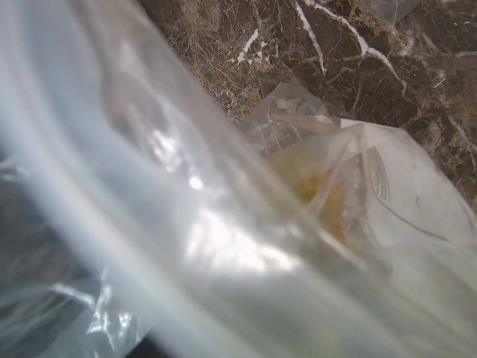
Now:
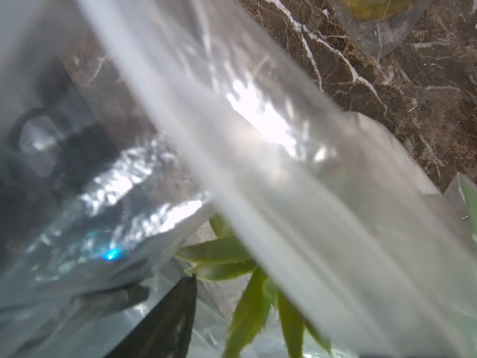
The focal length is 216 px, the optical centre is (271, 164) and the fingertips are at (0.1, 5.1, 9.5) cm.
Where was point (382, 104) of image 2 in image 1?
[400, 81]
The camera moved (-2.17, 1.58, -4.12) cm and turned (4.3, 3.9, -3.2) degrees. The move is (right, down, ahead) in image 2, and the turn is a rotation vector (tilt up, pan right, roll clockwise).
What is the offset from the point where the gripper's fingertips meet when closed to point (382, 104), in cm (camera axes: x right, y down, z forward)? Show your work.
Match in image 1: (400, 81)
Lens distortion: small
Corrected for the turn = (400, 81) rotated by (-4.3, -3.9, 3.2) degrees = (382, 108)
Parallax in y = 108 - 104 = 4 px, too small to triangulate
Depth ≈ 28.4 cm
Right of the camera ≈ 14.6 cm
Down from the camera ≈ -7.3 cm
Offset = (right, down, depth) - fingertips = (14.6, -7.3, 28.4) - (0.1, 5.1, 9.5) = (14.5, -12.4, 18.9) cm
Is that point where the fingertips would close? no
